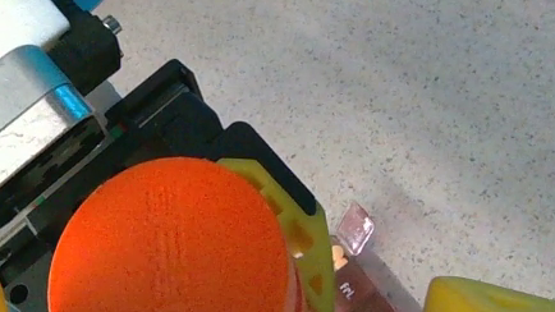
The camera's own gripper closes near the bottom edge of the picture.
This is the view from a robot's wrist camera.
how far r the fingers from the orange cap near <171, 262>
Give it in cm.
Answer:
1.5
